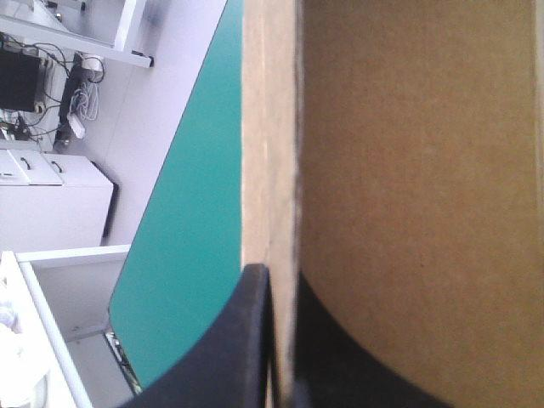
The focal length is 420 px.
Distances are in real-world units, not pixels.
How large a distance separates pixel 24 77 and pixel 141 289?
190.9 centimetres

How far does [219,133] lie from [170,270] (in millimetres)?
177

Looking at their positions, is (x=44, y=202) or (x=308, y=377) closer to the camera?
(x=308, y=377)

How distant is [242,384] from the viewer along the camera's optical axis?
6.4 cm

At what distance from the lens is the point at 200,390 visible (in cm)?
6.2

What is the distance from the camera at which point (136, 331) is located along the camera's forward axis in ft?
1.783

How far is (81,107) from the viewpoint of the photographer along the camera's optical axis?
83.64 inches

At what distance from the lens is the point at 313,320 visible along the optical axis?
8.5cm

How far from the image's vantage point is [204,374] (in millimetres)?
68

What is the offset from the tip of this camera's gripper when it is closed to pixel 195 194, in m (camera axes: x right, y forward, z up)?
(-0.082, 0.337, 0.019)

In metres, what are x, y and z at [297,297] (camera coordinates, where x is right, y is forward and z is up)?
(0.006, 0.093, -0.025)

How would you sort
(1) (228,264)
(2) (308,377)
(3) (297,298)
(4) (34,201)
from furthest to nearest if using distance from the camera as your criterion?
1. (4) (34,201)
2. (1) (228,264)
3. (3) (297,298)
4. (2) (308,377)

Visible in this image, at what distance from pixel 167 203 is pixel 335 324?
43.3cm

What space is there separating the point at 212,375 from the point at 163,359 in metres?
0.482

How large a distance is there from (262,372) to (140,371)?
1.739 feet

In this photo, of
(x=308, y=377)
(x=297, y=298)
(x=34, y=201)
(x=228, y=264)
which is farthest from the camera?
(x=34, y=201)

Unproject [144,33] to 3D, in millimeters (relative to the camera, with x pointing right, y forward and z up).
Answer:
(-499, 1709, 605)

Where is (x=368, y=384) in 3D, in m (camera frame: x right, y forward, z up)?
(0.015, 0.063, -0.030)

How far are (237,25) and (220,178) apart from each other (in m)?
0.150

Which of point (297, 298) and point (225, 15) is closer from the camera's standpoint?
point (297, 298)

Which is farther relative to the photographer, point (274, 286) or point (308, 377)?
point (274, 286)

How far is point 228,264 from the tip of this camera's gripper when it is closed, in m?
0.306

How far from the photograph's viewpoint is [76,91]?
83.20 inches

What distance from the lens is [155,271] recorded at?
511 millimetres

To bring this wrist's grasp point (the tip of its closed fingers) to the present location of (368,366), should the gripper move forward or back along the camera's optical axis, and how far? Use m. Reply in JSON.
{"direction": "back", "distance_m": 0.051}

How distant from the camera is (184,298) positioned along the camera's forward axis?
47.0 cm

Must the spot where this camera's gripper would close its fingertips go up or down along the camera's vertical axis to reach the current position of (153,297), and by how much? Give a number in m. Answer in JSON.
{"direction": "down", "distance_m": 0.108}
